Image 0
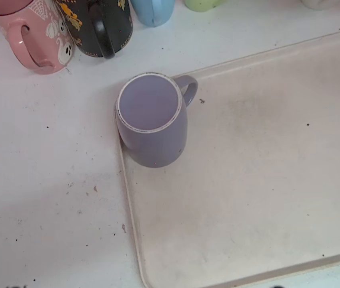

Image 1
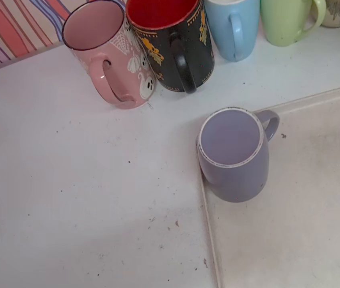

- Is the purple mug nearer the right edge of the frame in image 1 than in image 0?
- yes
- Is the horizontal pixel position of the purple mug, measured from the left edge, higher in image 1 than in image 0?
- yes
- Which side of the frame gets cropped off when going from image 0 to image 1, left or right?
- right
